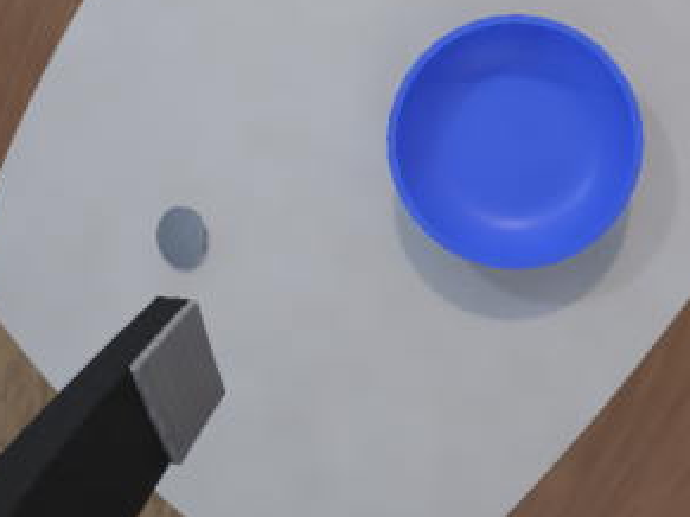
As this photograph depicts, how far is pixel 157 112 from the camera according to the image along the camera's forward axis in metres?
0.228

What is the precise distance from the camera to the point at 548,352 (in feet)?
0.623

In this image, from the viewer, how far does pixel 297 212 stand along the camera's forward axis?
0.213 meters

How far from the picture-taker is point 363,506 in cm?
22.1

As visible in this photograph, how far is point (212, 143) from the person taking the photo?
0.221 m

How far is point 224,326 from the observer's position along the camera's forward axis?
9.02 inches

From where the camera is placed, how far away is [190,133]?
0.224 metres

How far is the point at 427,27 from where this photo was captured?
0.621 feet

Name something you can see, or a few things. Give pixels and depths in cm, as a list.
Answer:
- coin (181,238): 22.8 cm
- bowl (515,141): 18.1 cm
